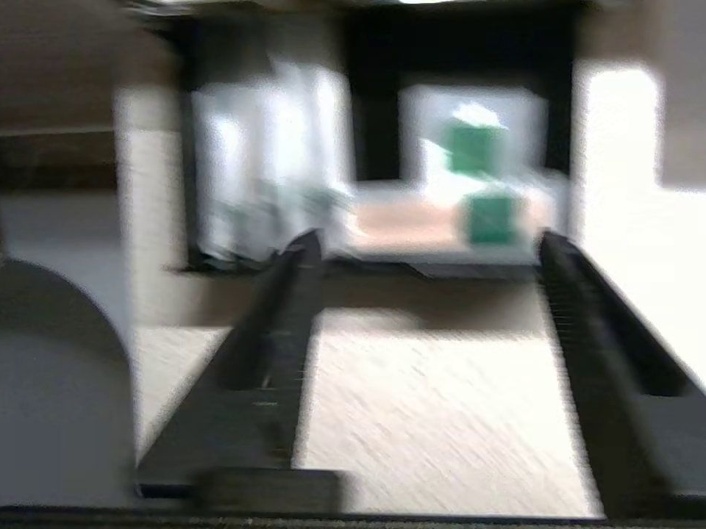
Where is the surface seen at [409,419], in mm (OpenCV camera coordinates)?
(34, 95, 290)

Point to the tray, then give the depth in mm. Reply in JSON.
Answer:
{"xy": [378, 267], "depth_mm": 270}

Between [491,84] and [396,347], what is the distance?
0.16 meters

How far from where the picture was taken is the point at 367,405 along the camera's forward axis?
294 millimetres

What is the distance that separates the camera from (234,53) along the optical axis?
0.26 meters

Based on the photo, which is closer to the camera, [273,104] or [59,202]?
[273,104]

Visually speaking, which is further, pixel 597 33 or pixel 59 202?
pixel 59 202

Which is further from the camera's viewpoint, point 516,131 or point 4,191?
point 4,191

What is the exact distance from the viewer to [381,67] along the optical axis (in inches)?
10.03

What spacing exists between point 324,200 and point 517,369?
14.9cm

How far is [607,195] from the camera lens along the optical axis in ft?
0.85

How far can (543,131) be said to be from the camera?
0.25 m

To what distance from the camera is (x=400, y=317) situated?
286mm

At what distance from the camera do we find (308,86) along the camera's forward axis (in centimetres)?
25.7

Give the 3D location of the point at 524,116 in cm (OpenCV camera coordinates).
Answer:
(9.1, -7.9, 24.8)

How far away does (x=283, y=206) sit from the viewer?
263mm

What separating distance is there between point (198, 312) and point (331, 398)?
0.10 metres

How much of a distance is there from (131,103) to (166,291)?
0.385 feet
